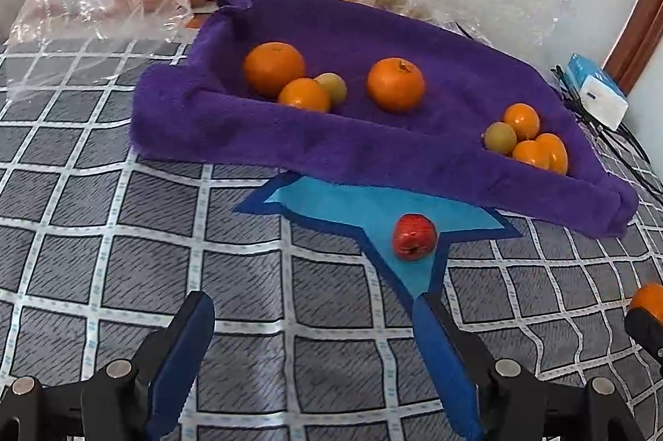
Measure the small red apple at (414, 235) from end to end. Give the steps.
Real size ≈ 2.4 cm
Opposite edges: (414, 214), (414, 261)
Apparent size = 261 - 214 = 47 px
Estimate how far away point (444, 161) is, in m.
0.191
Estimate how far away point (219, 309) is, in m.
0.138
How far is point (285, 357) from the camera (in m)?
0.131
